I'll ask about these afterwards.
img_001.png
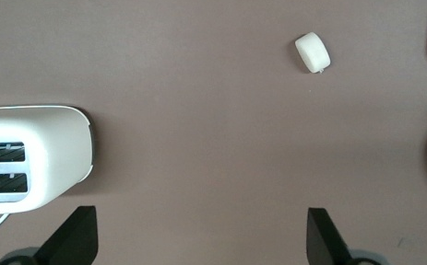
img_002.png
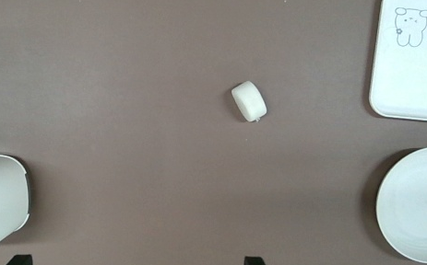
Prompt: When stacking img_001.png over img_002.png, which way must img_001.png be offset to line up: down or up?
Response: Down

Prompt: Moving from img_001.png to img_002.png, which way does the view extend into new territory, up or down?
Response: Up

